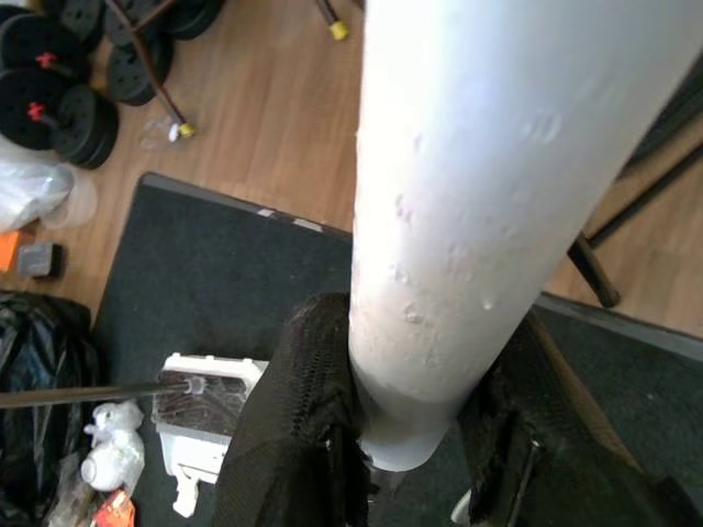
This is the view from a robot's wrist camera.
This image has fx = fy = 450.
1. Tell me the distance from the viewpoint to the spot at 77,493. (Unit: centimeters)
Roughly 92.6 centimeters from the viewpoint.
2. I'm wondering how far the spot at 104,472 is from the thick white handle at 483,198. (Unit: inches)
roughly 42.8 inches
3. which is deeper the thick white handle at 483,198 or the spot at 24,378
I think the spot at 24,378.
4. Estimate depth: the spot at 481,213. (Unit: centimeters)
7.0 centimeters from the camera.
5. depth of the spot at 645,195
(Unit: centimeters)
60.0 centimeters, roughly.
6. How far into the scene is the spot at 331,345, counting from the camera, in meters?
About 0.071 meters.
